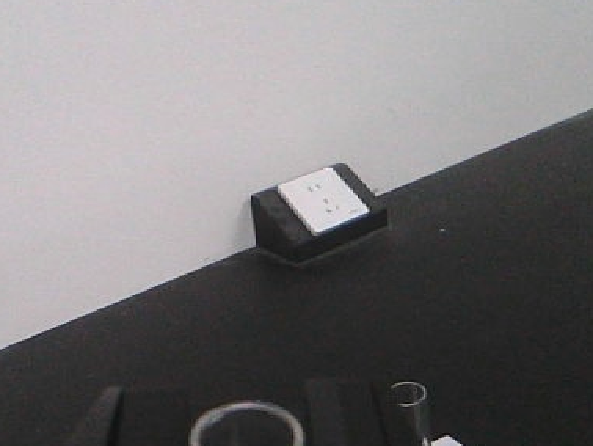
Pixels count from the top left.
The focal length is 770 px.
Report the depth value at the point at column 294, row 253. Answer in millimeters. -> The depth of the point at column 294, row 253 is 913 millimeters.
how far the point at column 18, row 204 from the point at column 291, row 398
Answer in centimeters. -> Taking depth into account, the point at column 18, row 204 and the point at column 291, row 398 are 35.1 centimeters apart.
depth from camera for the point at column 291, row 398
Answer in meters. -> The point at column 291, row 398 is at a depth of 0.668 meters.
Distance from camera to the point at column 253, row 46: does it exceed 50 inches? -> No
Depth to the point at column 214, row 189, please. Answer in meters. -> In camera coordinates, the point at column 214, row 189 has a depth of 0.925 meters.
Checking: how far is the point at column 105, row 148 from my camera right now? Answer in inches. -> The camera is separated from the point at column 105, row 148 by 32.6 inches.
